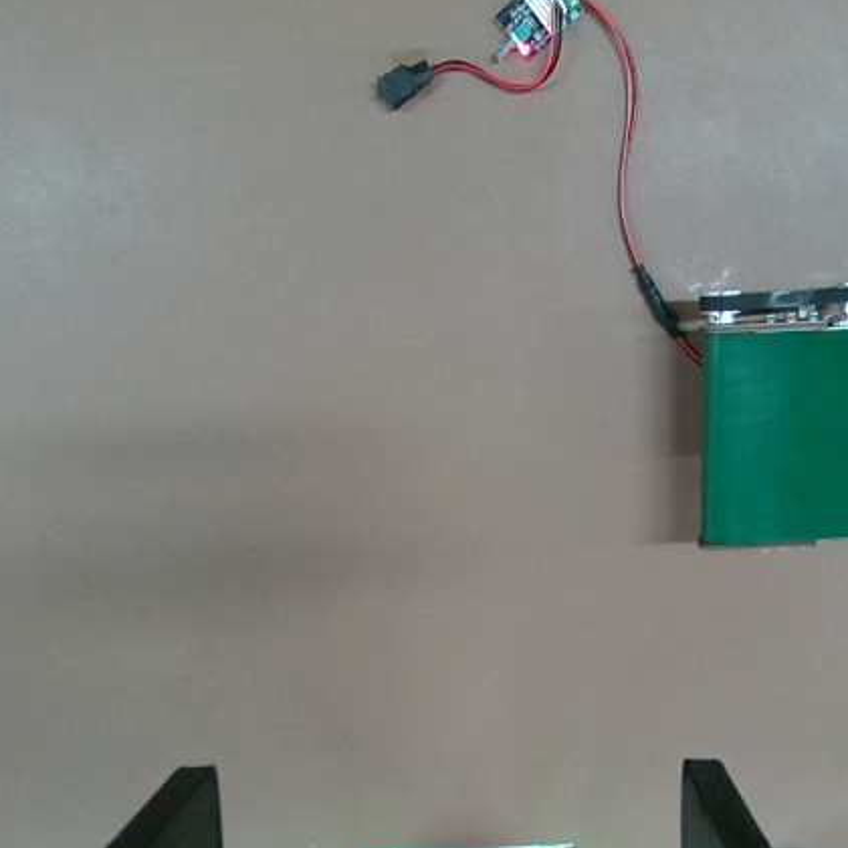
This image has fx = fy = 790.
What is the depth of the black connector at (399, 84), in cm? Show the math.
Actual span ≈ 3.9 cm
Opposite edges: (380, 98), (428, 65)
Span in the image = √((428 − 380)² + (98 − 65)²) = 58 px
Depth = focal length × actual span ÷ span in the image = 790 × 3.9 ÷ 58 = 53.1 cm
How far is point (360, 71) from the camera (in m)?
0.532
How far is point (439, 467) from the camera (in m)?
0.611
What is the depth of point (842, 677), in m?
0.664
